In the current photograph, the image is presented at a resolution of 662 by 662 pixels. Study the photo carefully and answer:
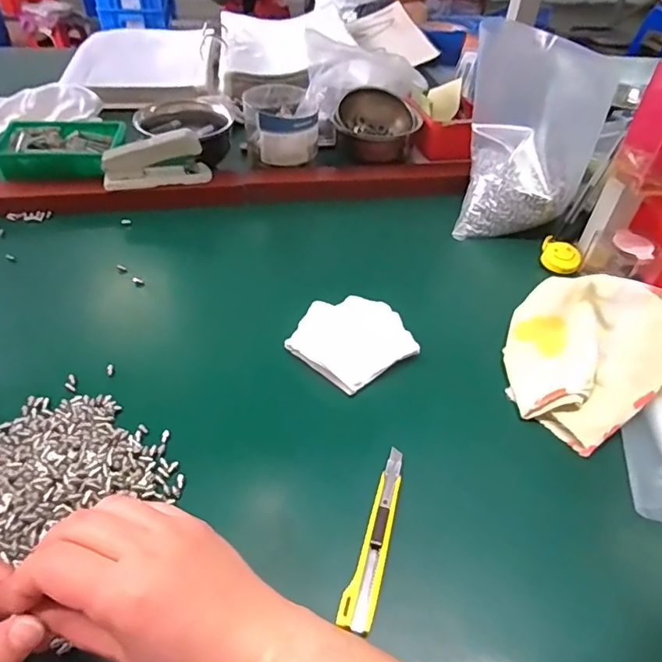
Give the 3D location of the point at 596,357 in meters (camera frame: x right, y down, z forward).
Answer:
(0.227, 0.024, 0.428)

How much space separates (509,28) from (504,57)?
28mm

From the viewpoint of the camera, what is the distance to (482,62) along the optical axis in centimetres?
61.2

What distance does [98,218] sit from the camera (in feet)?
2.204

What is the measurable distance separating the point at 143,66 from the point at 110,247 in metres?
0.519

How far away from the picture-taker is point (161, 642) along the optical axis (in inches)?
8.47

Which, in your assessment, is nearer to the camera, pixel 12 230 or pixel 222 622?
pixel 222 622

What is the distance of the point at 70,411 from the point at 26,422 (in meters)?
0.034

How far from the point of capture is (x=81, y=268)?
67.1cm

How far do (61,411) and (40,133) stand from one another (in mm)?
448

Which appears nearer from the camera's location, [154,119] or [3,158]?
[3,158]

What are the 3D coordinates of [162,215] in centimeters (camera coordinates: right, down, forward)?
(-22.5, -15.3, 70.0)

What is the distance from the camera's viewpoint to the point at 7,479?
0.355 m

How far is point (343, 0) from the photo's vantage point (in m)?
2.492

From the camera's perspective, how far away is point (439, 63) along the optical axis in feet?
3.108

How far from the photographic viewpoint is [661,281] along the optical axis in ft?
1.744

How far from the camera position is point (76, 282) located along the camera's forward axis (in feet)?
2.188

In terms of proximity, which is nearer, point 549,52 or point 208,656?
point 208,656

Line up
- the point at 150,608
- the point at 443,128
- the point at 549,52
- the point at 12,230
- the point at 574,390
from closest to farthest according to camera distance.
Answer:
the point at 150,608
the point at 574,390
the point at 549,52
the point at 12,230
the point at 443,128

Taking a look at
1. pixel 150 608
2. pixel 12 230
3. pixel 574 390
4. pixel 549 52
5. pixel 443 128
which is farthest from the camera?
pixel 443 128

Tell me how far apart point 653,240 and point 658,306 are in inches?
5.12

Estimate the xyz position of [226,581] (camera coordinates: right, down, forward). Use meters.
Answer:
(-0.051, 0.123, 0.240)

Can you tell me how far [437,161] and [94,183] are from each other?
448mm
